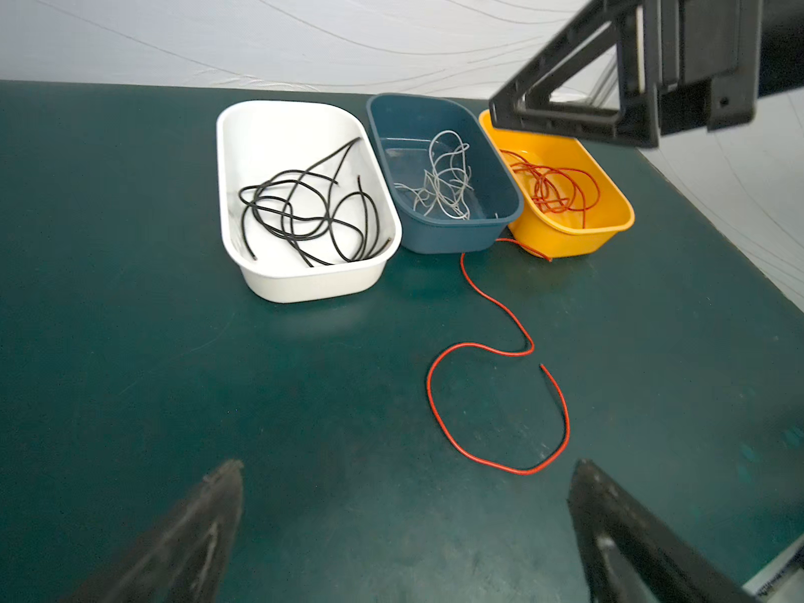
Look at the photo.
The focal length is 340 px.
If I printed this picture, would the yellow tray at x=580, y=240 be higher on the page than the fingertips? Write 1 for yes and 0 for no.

1.

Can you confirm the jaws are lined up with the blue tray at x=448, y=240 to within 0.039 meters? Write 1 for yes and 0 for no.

0

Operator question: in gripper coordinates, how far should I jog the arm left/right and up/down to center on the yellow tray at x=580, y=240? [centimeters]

22.7 centimeters right, 4.9 centimeters down.

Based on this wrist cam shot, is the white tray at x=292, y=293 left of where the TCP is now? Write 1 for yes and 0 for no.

1

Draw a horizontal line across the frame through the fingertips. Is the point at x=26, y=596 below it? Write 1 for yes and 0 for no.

1.

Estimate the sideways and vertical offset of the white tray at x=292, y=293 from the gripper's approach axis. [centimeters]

10.1 centimeters left, 5.7 centimeters down.

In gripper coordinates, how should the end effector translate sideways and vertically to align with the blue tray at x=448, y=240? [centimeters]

5.7 centimeters right, 3.8 centimeters down.

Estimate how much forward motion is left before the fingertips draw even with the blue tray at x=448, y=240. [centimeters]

30.8 centimeters.

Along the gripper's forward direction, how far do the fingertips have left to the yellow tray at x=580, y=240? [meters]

0.339 meters.

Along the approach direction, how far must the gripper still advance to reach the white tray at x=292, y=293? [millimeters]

225 millimeters.

